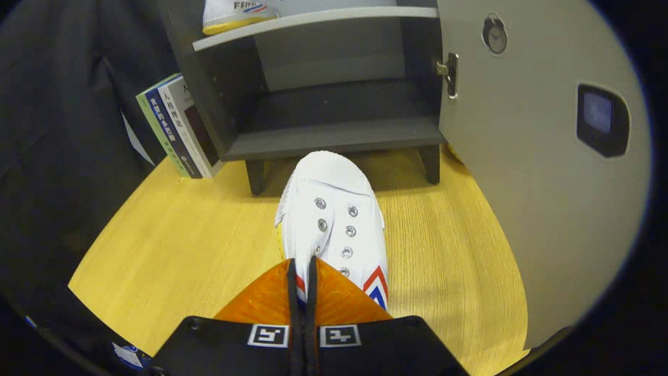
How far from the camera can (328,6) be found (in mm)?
350

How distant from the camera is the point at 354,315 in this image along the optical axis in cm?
8.6

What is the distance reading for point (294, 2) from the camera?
34.0cm

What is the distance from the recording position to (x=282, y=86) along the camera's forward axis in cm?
48.3

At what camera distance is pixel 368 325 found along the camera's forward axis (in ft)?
0.231

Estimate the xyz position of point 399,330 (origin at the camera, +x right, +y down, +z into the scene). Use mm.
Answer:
(24, 57, 66)

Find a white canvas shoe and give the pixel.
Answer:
[334,216]

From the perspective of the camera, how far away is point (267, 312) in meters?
0.084

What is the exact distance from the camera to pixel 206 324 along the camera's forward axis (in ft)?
0.205

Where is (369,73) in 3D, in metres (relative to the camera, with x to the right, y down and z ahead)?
(0.084, -0.281, 0.456)

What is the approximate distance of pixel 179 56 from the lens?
0.176 metres

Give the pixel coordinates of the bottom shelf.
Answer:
[336, 133]

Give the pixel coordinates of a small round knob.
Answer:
[493, 34]

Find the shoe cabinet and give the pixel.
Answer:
[315,42]
